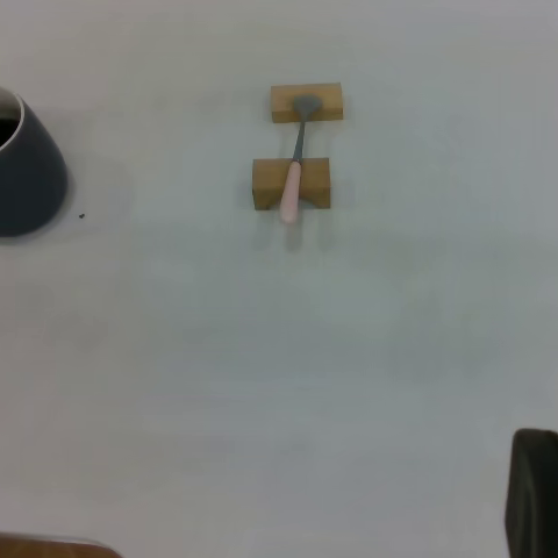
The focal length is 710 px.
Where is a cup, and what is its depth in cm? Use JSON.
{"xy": [6, 174], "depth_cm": 49.5}
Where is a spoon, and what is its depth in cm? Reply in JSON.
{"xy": [293, 177], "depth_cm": 52.8}
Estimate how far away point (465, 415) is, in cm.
47.7
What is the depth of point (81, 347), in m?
0.502
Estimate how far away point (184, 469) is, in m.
0.462
